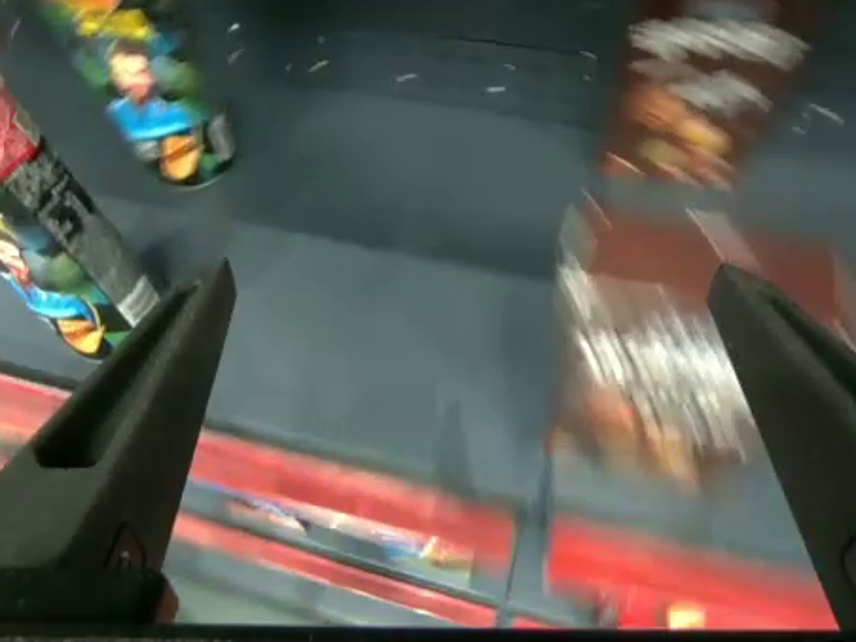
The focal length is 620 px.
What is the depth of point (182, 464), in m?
0.098
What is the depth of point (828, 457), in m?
0.087
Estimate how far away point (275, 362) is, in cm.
37.1
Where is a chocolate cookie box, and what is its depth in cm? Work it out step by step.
Location: (714, 52)
Endpoints: (623, 56), (785, 86)
Size in pixels = √((785 − 623)² + (86 − 56)²) = 165 px
Actual size ≈ 10.3 cm
Depth = focal length × actual size ÷ size in pixels = 620 × 10.3 ÷ 165 = 38.7 cm
